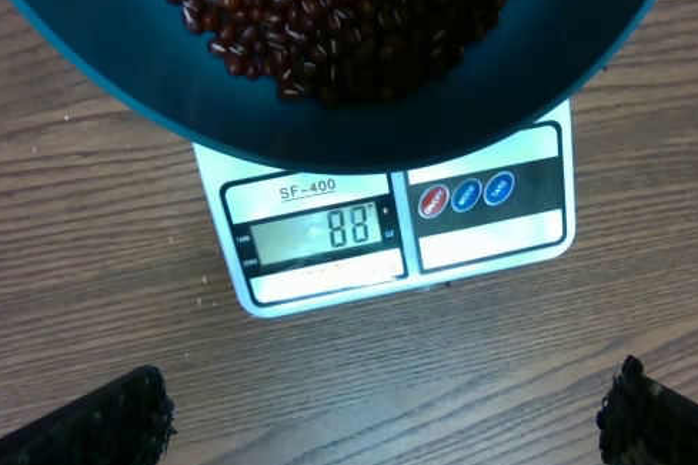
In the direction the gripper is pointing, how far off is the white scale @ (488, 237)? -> 11.2 centimetres
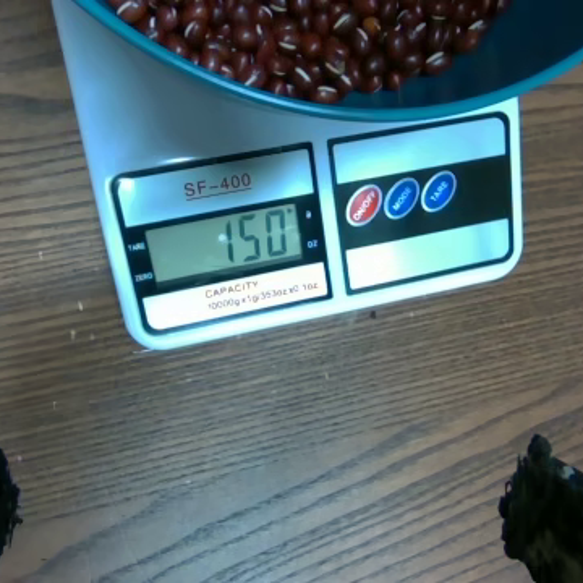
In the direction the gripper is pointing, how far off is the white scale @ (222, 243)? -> 10.1 centimetres
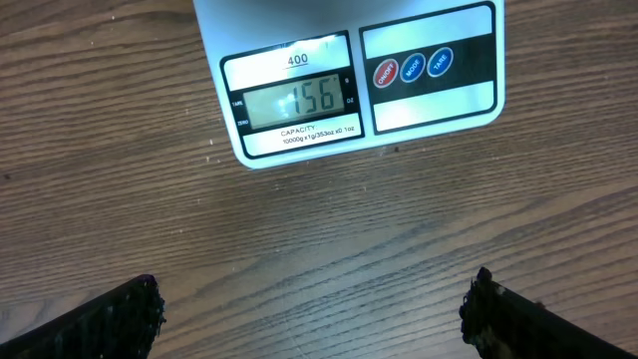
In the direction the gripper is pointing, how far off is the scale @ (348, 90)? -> 10.5 centimetres
